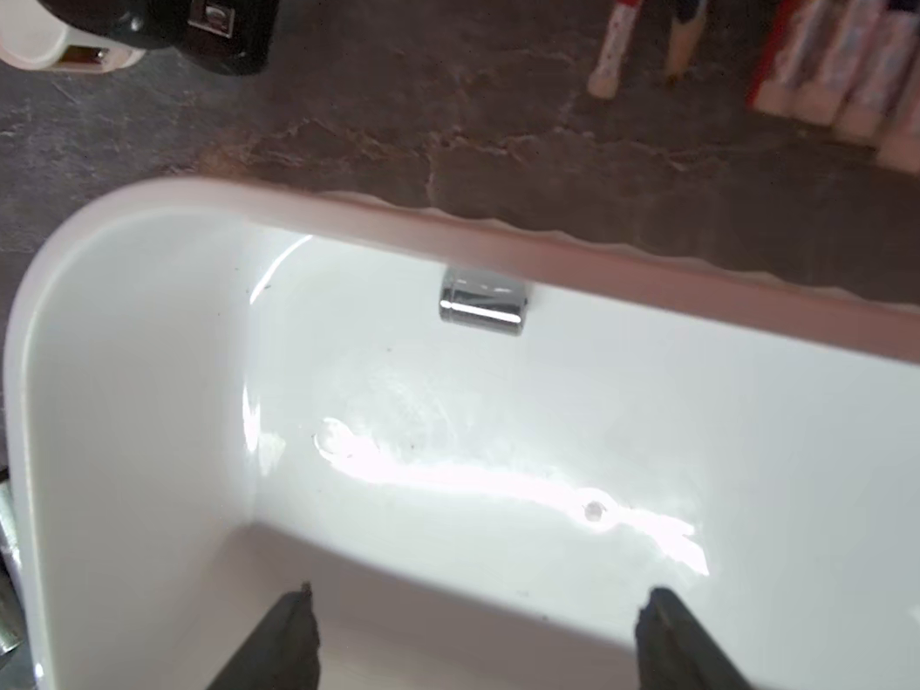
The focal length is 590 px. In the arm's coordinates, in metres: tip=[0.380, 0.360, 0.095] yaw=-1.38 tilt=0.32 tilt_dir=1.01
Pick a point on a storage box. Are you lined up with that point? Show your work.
Storage box: pixel (131, 433)
Where the gripper would land: (534, 425)
Error right in the image ≈ -0.102 m
Error up in the image ≈ 0.001 m
Image right, in the arm's axes = (cos(yaw), sin(yaw)) = (cos(-1.38), sin(-1.38)) = (0.190, -0.982)
Image up, in the arm's axes = (-sin(yaw), cos(yaw)) = (0.982, 0.190)
Move = error right × image right + error up × image up = -0.102 × (0.190, -0.982) + 0.001 × (0.982, 0.190) = (-0.018, 0.100) m
New position = tip + move = (0.380, 0.360) + (-0.018, 0.100) = (0.362, 0.460) m
Length of the move = √((-0.018)² + 0.100²) = 0.102 m
Lined up (within 0.02 m)? 0.102 ≥ 0.02, so no
